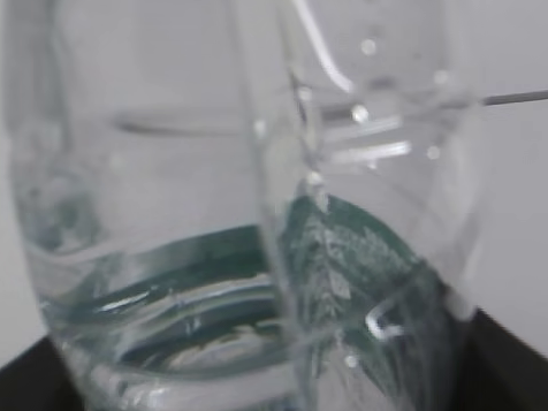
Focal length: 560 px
In the real scene, point 535,83 and point 431,294 are separated by two hundred forty millimetres, point to point.
Measured from the camera, the farther of point 431,294 and point 1,265 is point 1,265.
The camera is separated from point 76,385 by seventy-eight millimetres.
Of point 535,83 and point 443,330, the more distant from the viewpoint is point 535,83.
